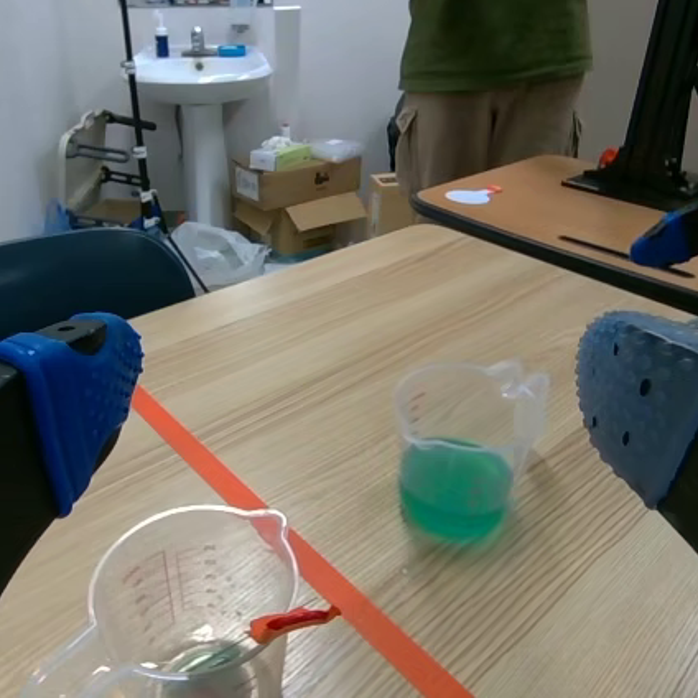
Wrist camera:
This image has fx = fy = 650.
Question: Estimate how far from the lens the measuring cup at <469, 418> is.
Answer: 17.3 inches or so.

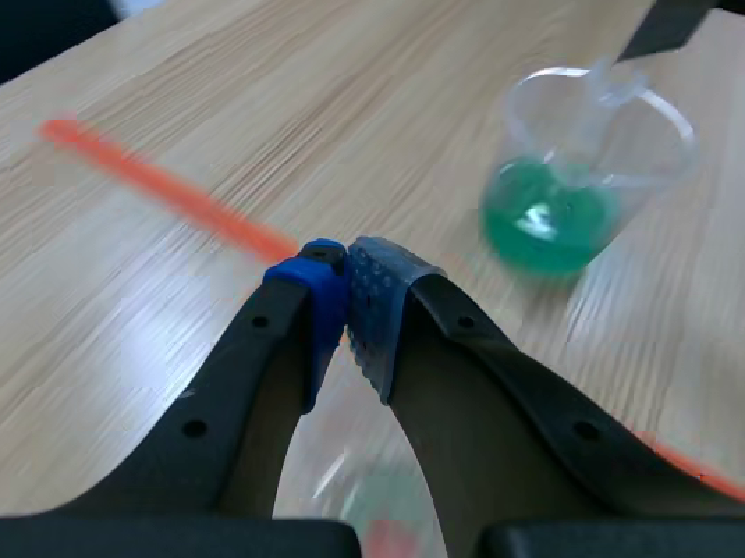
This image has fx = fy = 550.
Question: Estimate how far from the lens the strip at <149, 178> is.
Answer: 14.0 inches or so.

